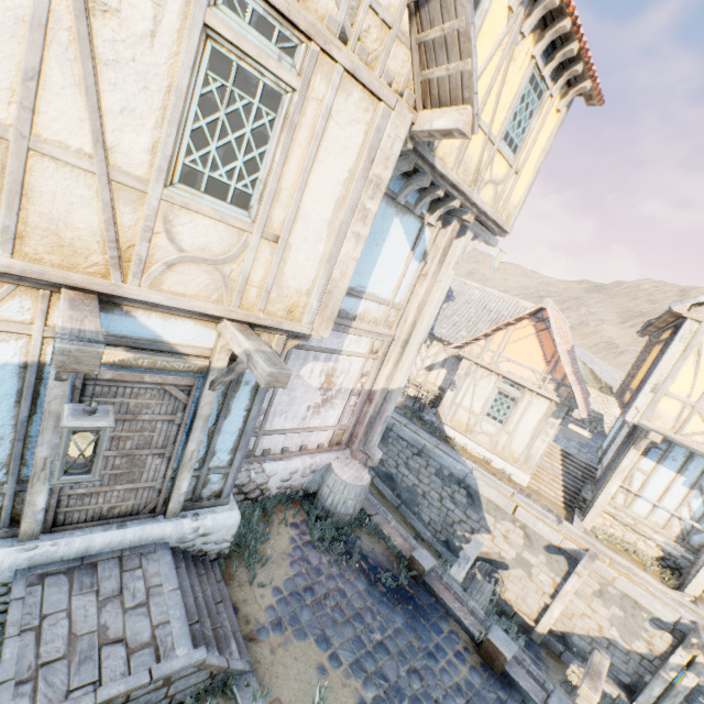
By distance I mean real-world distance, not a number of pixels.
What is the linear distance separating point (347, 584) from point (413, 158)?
7162 mm

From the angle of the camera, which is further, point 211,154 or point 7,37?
point 211,154

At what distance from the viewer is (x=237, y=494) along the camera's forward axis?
657 centimetres

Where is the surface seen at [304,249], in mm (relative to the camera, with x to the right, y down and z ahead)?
(-578, -1242, 4250)

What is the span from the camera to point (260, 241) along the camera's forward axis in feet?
12.7

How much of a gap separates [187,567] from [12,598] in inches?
70.6

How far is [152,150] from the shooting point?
3062 mm

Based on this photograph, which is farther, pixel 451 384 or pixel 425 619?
pixel 451 384

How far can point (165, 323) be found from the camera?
390cm

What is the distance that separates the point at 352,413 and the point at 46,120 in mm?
6701

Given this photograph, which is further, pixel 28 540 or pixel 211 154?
pixel 28 540

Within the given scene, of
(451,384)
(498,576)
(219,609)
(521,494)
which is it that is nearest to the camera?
(219,609)

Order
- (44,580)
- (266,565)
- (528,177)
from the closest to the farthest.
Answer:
(44,580)
(266,565)
(528,177)

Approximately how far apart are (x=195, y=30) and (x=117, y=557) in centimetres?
561

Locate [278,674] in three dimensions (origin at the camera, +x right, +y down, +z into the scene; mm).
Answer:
(-937, 4135, 4508)

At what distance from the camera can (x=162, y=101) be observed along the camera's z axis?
2.97 meters

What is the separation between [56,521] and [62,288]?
2.82m

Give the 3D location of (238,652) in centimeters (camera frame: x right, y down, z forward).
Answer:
(-140, 371, 434)

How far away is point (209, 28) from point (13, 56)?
1.41 metres

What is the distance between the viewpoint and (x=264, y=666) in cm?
454

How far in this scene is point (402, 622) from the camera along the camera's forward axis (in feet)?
19.3

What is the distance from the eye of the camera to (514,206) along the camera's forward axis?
7609 mm

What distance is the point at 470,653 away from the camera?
5.80 meters
